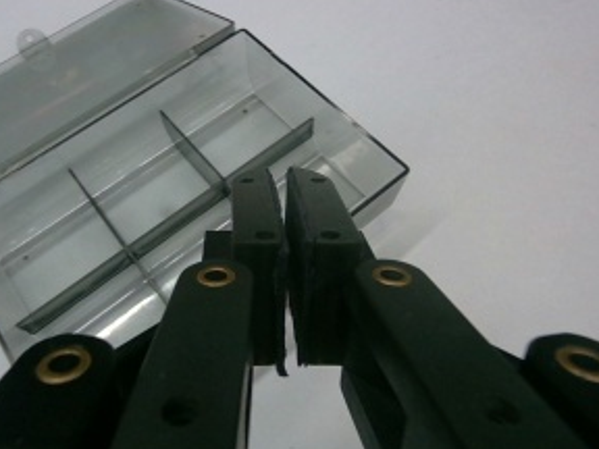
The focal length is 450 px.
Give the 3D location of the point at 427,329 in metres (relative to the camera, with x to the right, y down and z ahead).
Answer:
(0.018, 0.015, 0.066)

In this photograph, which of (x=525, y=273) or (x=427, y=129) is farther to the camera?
(x=427, y=129)

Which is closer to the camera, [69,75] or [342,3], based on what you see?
[69,75]

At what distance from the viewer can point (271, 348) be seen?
0.087 meters

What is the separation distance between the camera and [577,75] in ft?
0.979

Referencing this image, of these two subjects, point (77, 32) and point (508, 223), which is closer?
point (508, 223)

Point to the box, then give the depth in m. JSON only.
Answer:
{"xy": [119, 196], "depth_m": 0.246}

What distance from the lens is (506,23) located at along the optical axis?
31.8 centimetres

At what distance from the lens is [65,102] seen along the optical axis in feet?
0.895

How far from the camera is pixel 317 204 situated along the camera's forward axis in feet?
0.318

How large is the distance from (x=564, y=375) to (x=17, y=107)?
1.028 ft

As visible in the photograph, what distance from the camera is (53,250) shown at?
23.0 cm

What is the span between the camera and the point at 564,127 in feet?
0.920

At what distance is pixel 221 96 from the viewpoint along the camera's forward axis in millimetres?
273

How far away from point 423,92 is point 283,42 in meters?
0.097

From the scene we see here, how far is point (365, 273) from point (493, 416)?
3.0cm

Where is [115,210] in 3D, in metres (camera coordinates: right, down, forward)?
(-0.103, -0.008, 0.242)
